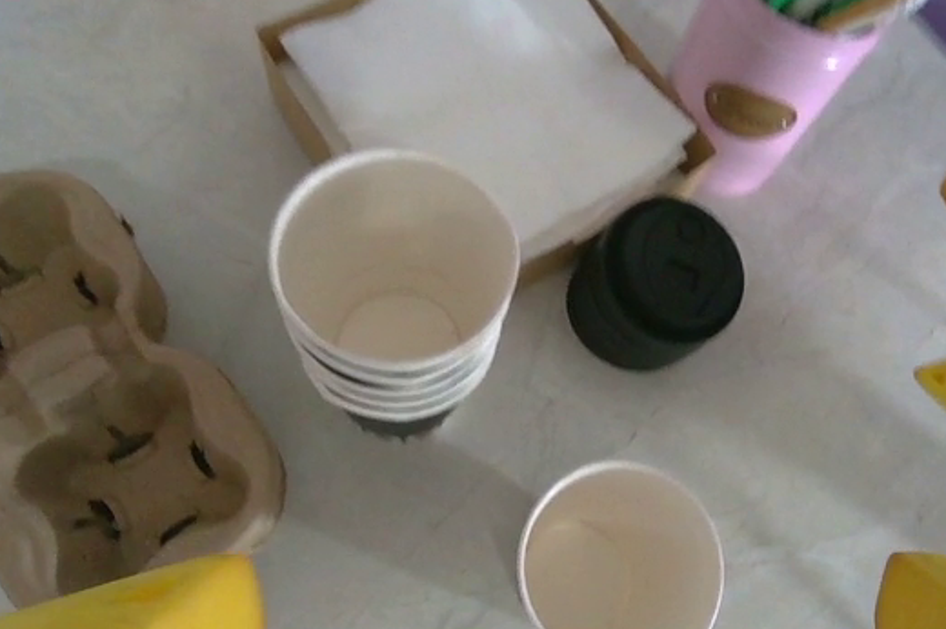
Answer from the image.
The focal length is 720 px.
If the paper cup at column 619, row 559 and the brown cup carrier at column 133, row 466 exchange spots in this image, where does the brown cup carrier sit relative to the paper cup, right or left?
right
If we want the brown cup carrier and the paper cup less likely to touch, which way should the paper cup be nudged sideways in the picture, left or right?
right
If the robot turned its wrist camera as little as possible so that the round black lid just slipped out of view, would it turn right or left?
left
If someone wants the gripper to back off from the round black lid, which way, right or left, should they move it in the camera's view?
left
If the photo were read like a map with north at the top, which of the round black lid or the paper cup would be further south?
the paper cup
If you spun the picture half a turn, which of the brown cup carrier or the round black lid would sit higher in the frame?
the brown cup carrier
